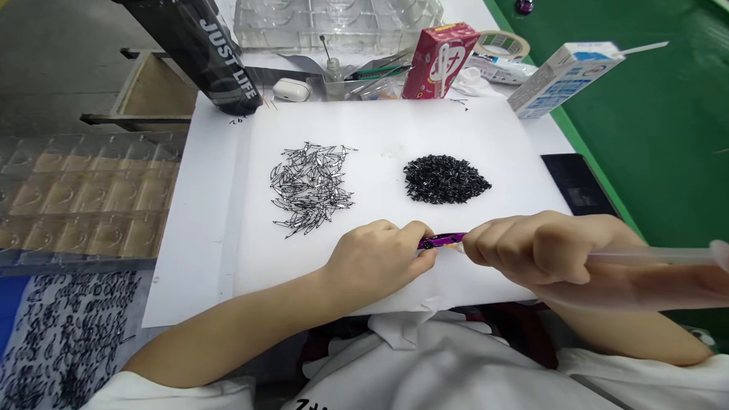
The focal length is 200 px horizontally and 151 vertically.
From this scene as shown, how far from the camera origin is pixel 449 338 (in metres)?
0.26

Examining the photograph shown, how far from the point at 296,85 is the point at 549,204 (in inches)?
17.23

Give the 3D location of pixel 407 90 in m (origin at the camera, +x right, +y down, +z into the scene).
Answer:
(0.071, -0.250, 0.335)

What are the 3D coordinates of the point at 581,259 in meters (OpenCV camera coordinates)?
(0.094, 0.032, 0.088)

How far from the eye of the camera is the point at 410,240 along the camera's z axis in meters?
0.16

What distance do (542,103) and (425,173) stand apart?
249 mm

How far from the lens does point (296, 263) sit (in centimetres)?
21.1

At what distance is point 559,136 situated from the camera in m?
0.34

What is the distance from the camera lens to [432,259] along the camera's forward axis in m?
0.18

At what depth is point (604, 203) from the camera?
0.28 meters

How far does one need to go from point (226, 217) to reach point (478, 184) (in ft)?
1.11

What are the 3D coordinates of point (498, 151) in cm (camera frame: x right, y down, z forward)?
(19.2, -10.1, 29.3)

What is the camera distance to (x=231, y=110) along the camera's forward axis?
313 mm

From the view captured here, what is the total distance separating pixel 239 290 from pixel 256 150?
0.762ft

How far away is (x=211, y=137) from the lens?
29.3 cm

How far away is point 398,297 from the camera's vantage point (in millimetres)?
206
